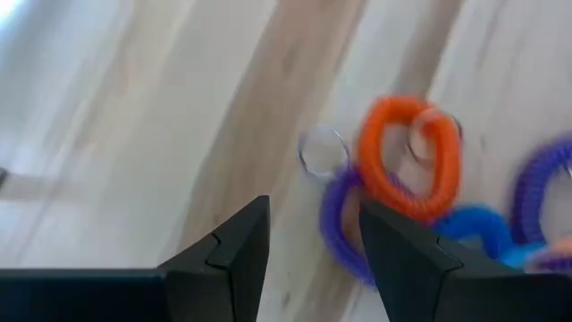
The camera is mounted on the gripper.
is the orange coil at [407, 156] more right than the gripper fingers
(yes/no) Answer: yes
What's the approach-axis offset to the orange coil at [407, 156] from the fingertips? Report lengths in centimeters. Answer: 3.1 centimeters
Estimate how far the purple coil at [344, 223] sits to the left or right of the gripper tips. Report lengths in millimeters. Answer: 16 millimeters right
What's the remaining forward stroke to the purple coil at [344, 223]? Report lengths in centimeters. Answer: 1.8 centimeters
